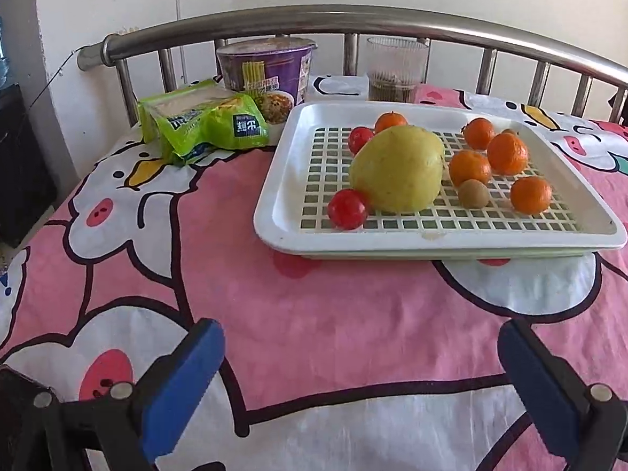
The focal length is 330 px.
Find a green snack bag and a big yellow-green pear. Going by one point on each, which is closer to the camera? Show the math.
Green snack bag: at (204, 122), depth ~ 30.6 cm
Big yellow-green pear: at (397, 171), depth ~ 22.2 cm
Comparison: 22.2 < 30.6
Answer: big yellow-green pear
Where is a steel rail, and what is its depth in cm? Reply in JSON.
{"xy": [365, 20], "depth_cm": 53.2}
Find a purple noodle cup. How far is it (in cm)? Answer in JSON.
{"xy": [265, 71], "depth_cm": 34.6}
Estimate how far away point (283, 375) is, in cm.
16.7
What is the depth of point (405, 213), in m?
0.265
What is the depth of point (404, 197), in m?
0.231
